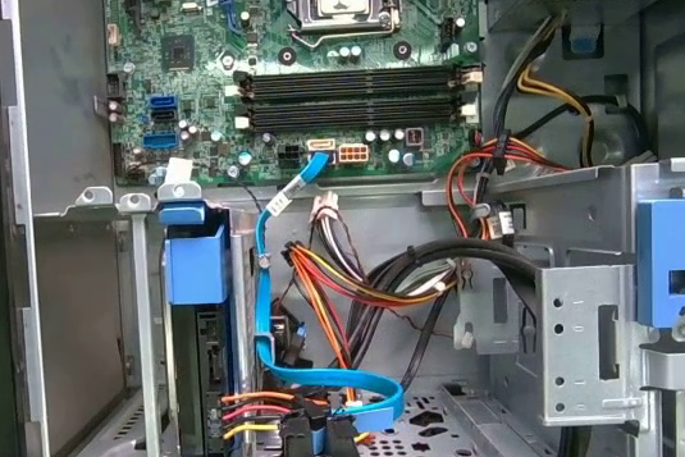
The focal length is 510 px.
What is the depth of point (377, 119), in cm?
33.0
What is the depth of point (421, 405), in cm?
33.3
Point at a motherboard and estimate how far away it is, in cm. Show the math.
Pixel: (264, 50)
Opposite edges: (108, 58), (478, 58)
Size in pixels = 478 - 108 = 370 px
Real size: about 24.6 cm
Depth = focal length * real size / size in pixels = 510 * 24.6 / 370 = 33.9 cm
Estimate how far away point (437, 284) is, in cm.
29.4
